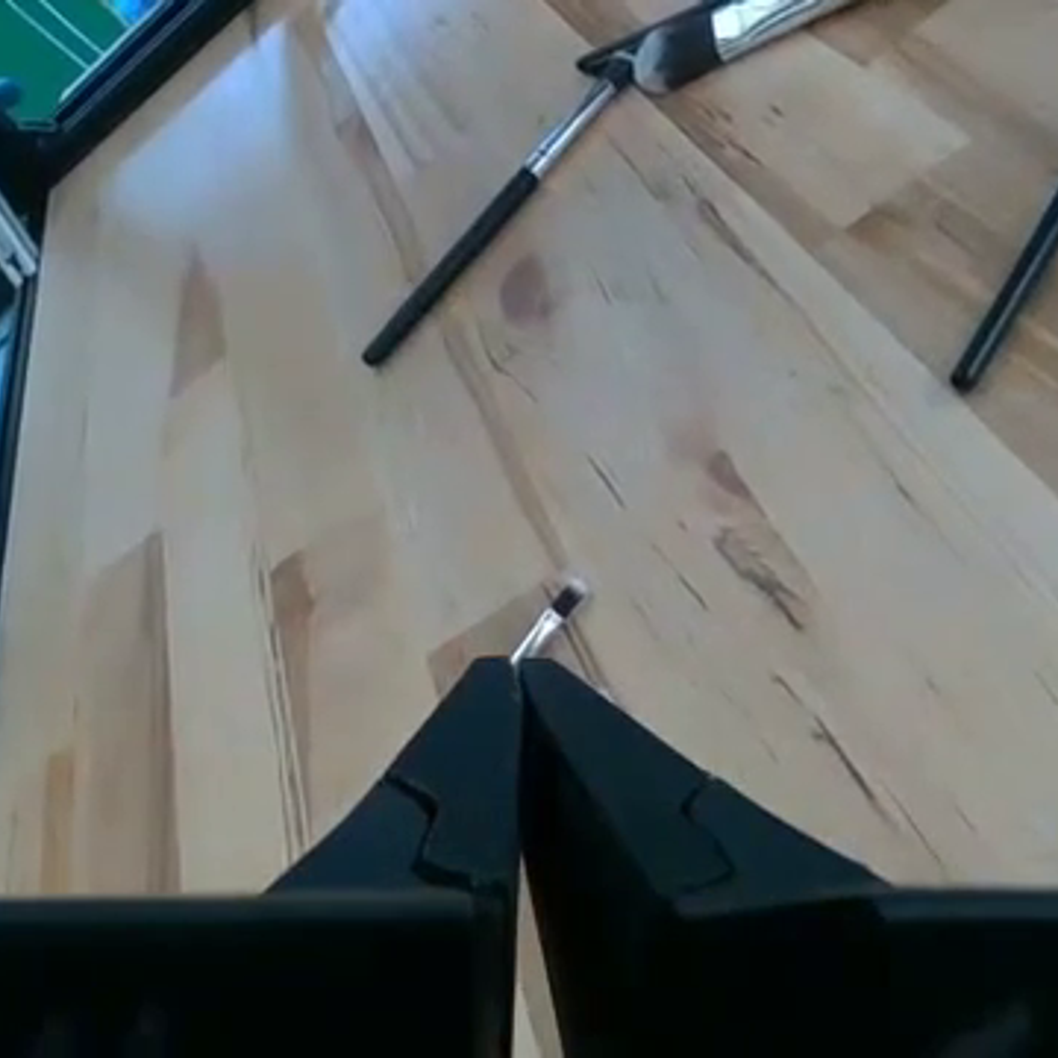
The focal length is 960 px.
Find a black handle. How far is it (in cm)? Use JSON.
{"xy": [515, 195], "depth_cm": 31.6}
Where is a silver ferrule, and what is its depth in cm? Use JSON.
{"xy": [606, 86], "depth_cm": 32.0}
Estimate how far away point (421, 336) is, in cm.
31.3
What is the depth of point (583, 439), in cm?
24.7
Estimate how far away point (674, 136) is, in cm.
29.0
